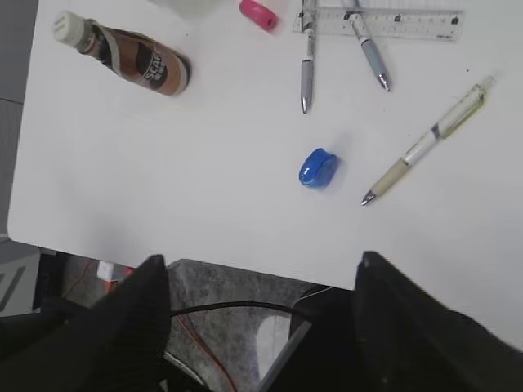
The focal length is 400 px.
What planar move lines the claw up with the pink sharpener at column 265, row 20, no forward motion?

1.4 centimetres right and 5.0 centimetres up to line up with the pink sharpener at column 265, row 20.

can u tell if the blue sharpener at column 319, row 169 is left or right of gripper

Right, that's it.

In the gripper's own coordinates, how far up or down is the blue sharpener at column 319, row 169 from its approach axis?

The up/down offset of the blue sharpener at column 319, row 169 from the tool axis, in the tool frame, is 7.6 centimetres down.

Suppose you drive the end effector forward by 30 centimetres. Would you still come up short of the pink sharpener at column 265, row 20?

yes

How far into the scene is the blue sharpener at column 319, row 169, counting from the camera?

The depth is 38.3 centimetres.

